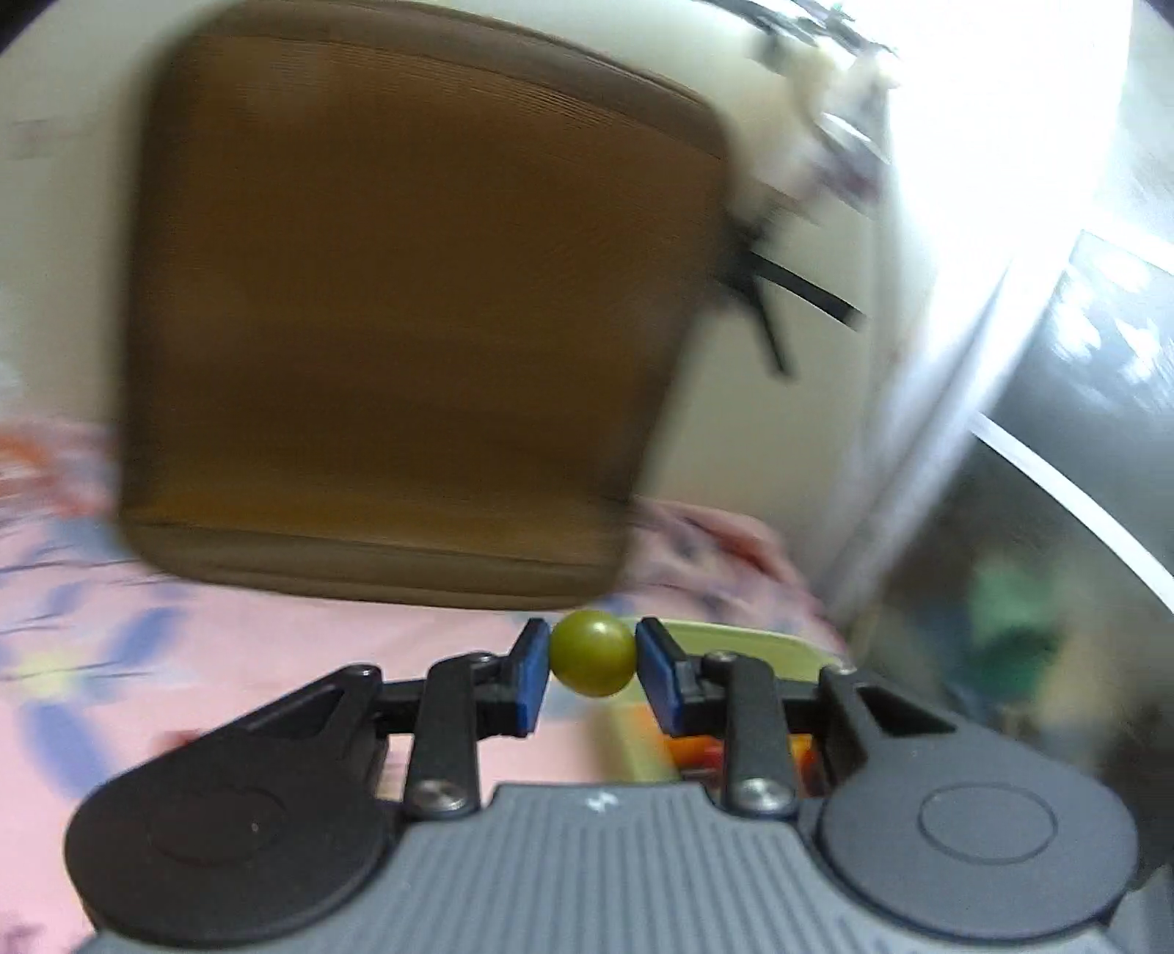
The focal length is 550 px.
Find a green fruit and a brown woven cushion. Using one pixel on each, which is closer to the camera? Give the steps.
Green fruit: pixel (593, 647), depth ≈ 13.7 cm
Brown woven cushion: pixel (425, 246), depth ≈ 27.0 cm
Comparison: 13.7 < 27.0
Answer: green fruit
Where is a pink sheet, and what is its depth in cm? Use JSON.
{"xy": [177, 654], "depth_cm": 19.4}
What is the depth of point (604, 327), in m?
0.340
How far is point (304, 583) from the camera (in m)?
0.275
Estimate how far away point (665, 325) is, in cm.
35.7
